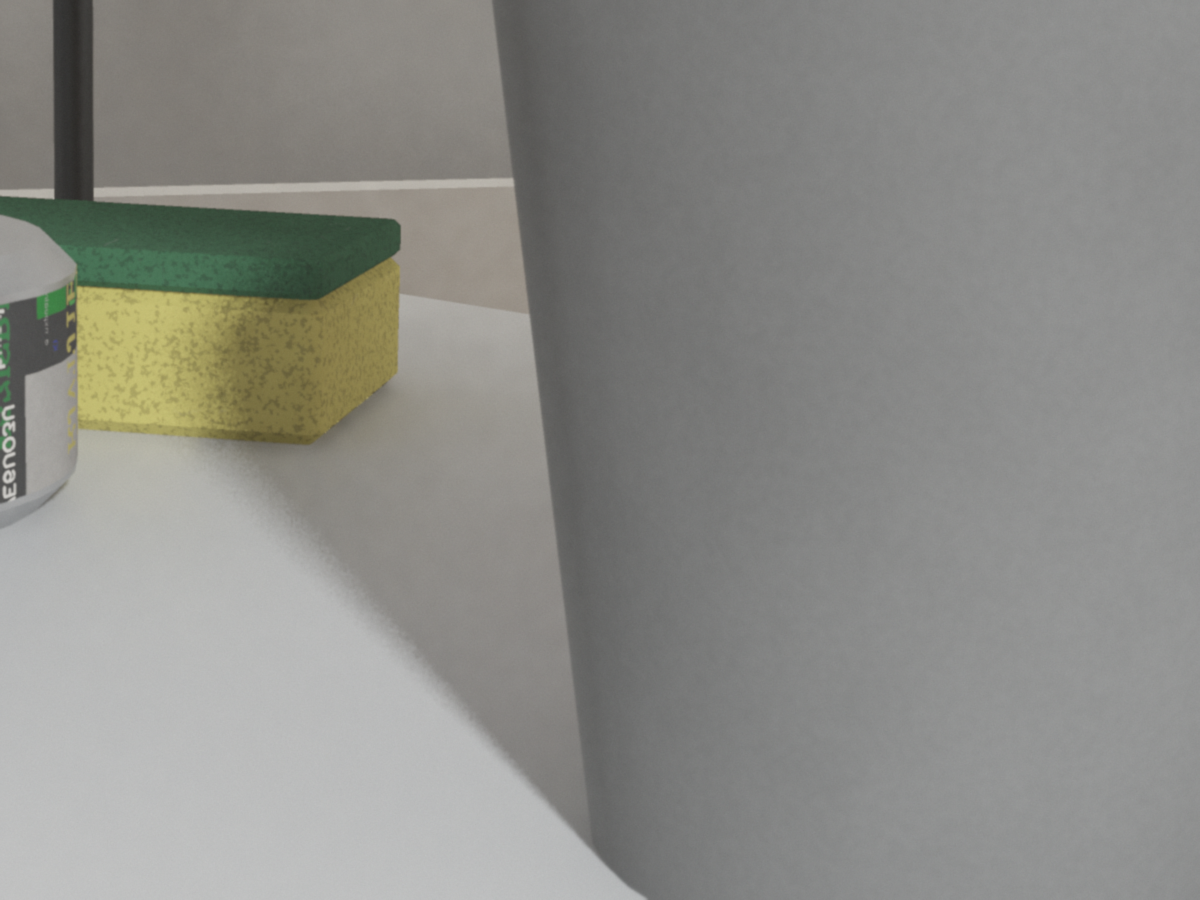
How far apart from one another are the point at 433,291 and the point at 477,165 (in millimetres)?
2678

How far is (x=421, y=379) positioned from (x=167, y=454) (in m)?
0.074

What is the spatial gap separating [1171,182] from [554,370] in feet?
0.172

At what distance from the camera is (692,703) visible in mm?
184

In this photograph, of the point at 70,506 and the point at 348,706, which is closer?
the point at 348,706

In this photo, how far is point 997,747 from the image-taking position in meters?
0.177

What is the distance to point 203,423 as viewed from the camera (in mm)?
357

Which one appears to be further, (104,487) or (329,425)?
(329,425)

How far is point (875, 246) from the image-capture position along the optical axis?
0.164m

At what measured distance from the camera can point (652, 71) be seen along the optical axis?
6.64 inches

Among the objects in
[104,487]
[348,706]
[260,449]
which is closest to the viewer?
[348,706]

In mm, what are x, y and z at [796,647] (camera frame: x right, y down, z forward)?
(15, 15, 177)

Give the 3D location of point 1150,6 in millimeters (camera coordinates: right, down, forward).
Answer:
(36, -29, 157)

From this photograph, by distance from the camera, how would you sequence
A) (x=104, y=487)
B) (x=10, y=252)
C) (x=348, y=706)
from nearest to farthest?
(x=348, y=706) → (x=10, y=252) → (x=104, y=487)

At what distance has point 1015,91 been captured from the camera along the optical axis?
0.159 meters

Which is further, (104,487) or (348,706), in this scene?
(104,487)

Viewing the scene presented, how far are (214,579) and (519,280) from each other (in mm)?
437

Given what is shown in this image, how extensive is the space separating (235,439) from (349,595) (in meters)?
0.085

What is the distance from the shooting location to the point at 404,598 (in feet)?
0.917

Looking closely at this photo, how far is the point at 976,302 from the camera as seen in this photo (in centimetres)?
16.4

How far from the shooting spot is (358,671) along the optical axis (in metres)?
0.252

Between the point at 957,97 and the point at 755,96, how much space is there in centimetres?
1.4

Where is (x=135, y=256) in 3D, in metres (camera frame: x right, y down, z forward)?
(-0.069, -0.029, 0.353)
